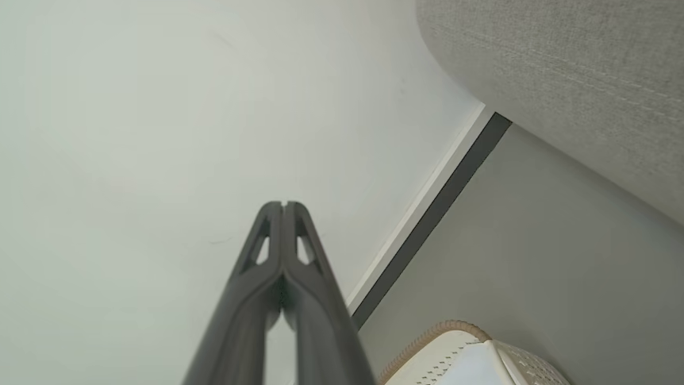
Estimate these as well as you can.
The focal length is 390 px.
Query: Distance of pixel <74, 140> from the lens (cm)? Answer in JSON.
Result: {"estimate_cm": 50.8}
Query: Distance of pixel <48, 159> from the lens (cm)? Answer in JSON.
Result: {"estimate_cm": 51.1}
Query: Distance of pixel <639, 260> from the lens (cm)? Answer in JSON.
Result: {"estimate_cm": 46.7}
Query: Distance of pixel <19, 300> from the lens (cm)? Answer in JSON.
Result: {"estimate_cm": 60.8}
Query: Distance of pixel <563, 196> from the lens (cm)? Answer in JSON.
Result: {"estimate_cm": 57.2}
